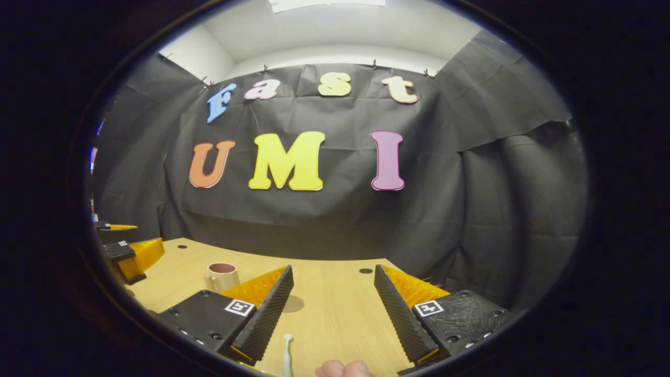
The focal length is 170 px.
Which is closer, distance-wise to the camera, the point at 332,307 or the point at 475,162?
the point at 332,307

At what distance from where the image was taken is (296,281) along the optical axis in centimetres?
44.7

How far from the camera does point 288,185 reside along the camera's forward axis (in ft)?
2.32

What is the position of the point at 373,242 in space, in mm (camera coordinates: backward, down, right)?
(-676, 238, 156)

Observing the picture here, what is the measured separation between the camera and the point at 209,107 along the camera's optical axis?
32.76 inches

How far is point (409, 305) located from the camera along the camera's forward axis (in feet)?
0.24

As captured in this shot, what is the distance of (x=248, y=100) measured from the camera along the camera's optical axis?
2.648 feet

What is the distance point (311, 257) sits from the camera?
0.67 metres

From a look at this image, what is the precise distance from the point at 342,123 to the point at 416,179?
1.535 feet

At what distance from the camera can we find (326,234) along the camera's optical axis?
677 mm

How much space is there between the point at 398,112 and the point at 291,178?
669 millimetres

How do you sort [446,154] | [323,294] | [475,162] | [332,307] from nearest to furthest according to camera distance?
[332,307]
[323,294]
[475,162]
[446,154]

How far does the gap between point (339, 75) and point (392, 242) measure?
44.22 inches

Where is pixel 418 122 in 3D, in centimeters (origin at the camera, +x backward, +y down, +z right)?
(-71.9, -41.2, 42.0)

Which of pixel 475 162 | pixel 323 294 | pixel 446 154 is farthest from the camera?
pixel 446 154

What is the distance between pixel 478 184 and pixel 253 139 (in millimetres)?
1144

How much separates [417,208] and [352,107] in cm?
66.4

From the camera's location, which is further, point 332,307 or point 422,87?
point 422,87

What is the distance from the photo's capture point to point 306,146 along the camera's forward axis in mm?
746

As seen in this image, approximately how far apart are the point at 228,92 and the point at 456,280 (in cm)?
201.7

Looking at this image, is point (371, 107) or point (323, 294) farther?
point (371, 107)

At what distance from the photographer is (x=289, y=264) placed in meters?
0.59

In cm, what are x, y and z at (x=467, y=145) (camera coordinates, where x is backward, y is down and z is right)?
(-61.8, -27.1, 65.3)
